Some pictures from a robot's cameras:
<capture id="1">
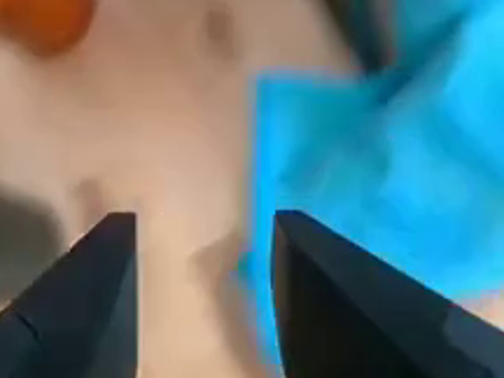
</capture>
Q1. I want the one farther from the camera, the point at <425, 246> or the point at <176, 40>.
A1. The point at <176, 40>.

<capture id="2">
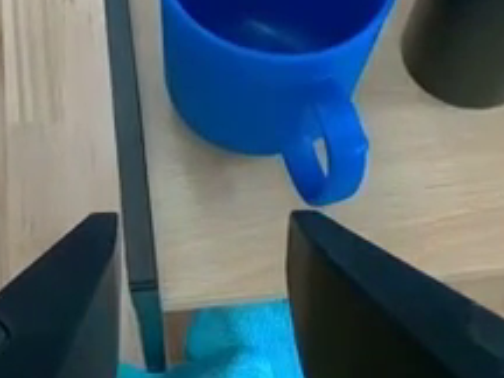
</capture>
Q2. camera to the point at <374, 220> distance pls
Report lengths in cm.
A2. 33.4 cm.

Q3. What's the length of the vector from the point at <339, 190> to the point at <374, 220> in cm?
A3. 6.5 cm.

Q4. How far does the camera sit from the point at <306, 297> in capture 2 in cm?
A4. 9.9 cm.

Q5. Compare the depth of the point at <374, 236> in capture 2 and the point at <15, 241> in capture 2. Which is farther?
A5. The point at <15, 241> in capture 2.

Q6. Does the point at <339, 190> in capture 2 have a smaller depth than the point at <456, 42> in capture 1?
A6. Yes.

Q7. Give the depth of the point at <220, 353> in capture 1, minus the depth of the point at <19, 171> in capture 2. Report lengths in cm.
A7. -9.2 cm.

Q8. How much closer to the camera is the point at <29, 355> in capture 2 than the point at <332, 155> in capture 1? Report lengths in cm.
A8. 31.7 cm.

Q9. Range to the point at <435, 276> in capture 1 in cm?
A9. 36.1 cm.

